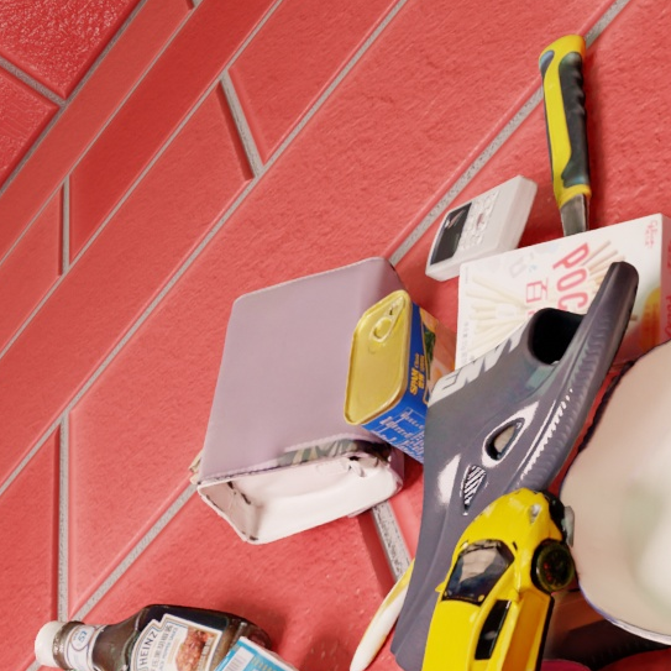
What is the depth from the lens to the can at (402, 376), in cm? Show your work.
Edges: (406, 291), (369, 432)
Real size across the line of sight: about 10.0 cm
Size in pixels = sqrt((406 - 369)^2 + (432 - 291)^2) = 146 px
Focal length: about 1130 px
Depth = focal length * real size / size in pixels = 1130 * 10.0 / 146 = 77.4 cm
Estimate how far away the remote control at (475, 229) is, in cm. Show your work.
Edges: (425, 274), (536, 184)
Real size across the line of sight: about 10.6 cm
Size in pixels = sqrt((536 - 425)^2 + (274 - 184)^2) = 143 px
Depth = focal length * real size / size in pixels = 1130 * 10.6 / 143 = 83.8 cm
